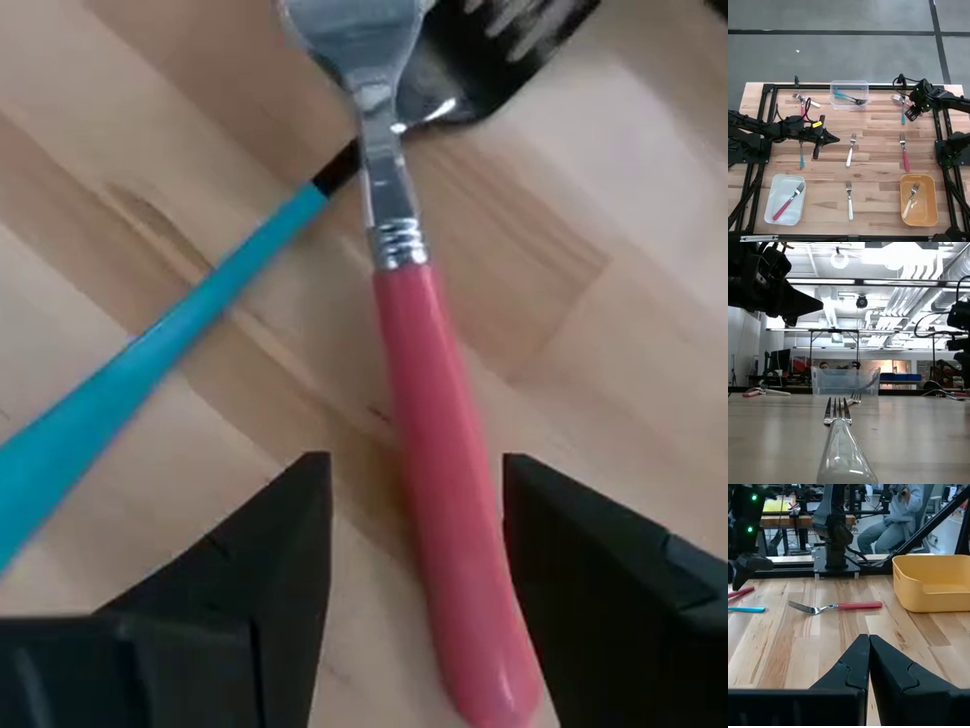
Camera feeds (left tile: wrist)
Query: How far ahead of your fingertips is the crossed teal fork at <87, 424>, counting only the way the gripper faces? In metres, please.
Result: About 0.020 metres
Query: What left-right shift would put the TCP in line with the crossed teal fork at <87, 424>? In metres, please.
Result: 0.064 metres left
